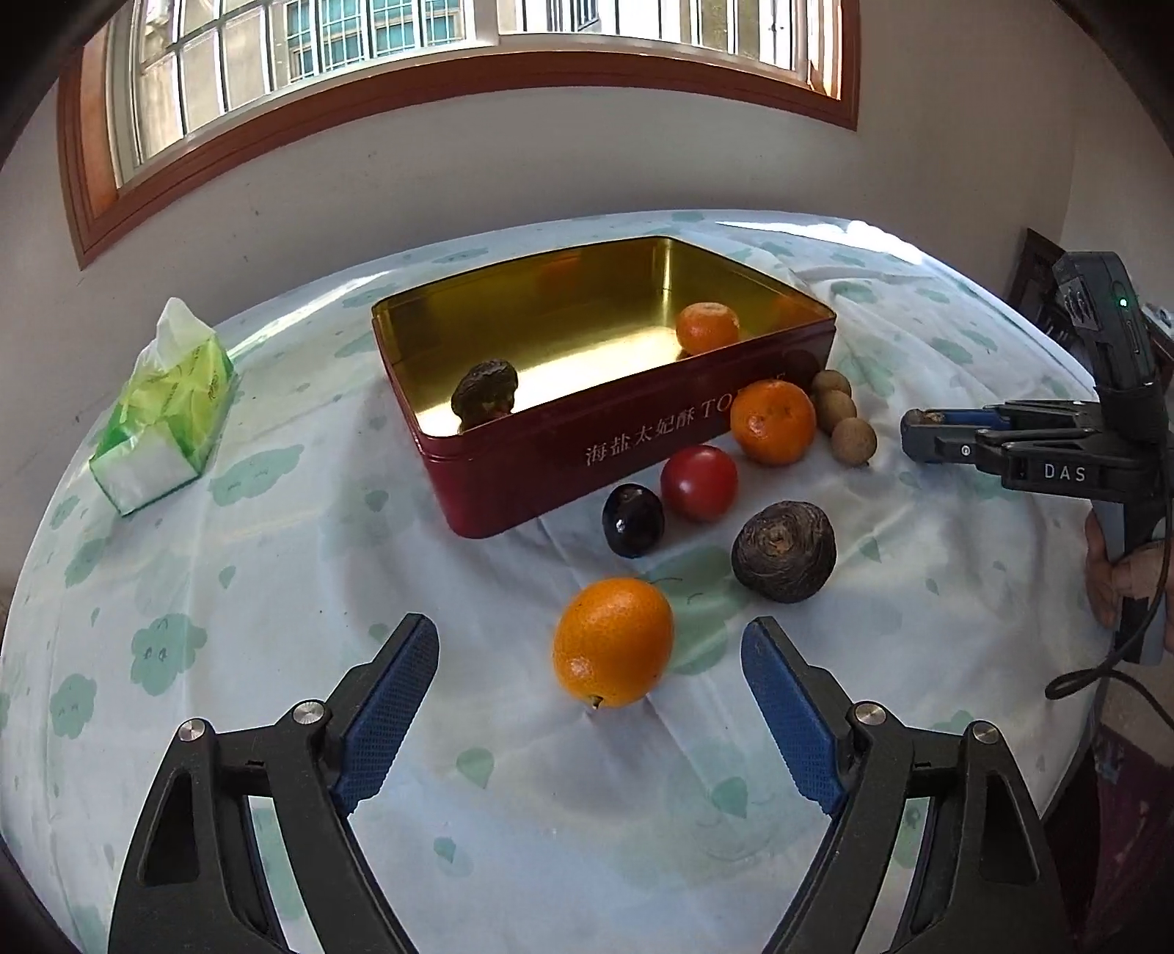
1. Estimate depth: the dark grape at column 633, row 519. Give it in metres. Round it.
0.16 m.
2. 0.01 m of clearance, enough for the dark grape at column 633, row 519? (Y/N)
N.
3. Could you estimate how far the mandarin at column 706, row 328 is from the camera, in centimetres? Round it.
25 cm.
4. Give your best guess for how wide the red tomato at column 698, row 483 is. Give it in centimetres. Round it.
3 cm.
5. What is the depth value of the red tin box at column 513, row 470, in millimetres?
164 mm.
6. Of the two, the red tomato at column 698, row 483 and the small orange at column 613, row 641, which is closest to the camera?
The small orange.
